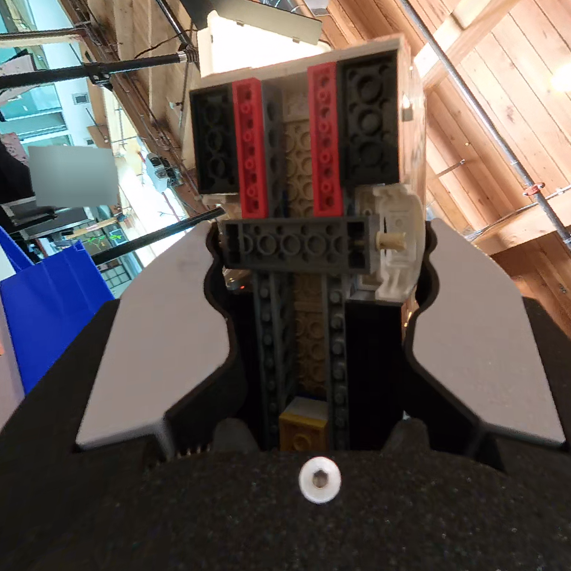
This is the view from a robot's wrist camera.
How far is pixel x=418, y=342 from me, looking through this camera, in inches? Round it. Around 3 inches.
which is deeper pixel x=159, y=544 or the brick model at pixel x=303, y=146 The brick model at pixel x=303, y=146.
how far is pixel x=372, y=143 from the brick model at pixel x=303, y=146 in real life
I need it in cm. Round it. Around 2 centimeters.
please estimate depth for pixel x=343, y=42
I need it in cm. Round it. Around 275 centimeters.
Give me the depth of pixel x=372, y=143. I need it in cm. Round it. Around 9 centimeters.
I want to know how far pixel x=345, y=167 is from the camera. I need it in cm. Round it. Around 9 centimeters.
